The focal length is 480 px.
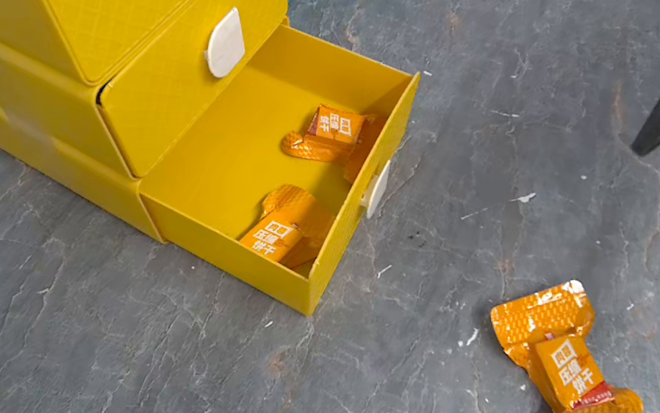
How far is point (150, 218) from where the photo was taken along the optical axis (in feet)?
1.084

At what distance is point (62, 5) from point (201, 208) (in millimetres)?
193

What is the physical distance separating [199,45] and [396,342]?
22.4 centimetres

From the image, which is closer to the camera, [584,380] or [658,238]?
[584,380]

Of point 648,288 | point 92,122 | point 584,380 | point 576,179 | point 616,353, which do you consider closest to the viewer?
point 92,122

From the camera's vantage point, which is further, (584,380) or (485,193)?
(485,193)

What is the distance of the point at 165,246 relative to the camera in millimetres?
366

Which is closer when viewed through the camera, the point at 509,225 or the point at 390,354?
the point at 390,354

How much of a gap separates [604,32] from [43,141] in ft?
1.740

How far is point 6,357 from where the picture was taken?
32.0cm

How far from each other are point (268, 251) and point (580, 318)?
0.216m

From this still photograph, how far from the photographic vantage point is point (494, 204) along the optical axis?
1.291 ft

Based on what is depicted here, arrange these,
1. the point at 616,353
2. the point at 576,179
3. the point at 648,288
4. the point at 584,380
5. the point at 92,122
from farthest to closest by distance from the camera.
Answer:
the point at 576,179
the point at 648,288
the point at 616,353
the point at 584,380
the point at 92,122

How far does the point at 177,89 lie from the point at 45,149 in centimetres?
11.8

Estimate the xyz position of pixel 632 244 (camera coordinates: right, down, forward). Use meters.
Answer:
(0.231, 0.027, 0.377)

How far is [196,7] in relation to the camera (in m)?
0.281

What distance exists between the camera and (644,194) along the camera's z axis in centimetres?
40.1

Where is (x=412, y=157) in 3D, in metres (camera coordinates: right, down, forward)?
(0.070, -0.039, 0.416)

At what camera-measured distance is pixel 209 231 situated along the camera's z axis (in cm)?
30.7

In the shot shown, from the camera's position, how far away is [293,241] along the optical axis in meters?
0.345

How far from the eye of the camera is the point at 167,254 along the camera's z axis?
0.362 m

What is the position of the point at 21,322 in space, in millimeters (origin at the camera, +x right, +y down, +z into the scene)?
(-216, 76, 332)

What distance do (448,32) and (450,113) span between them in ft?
0.352
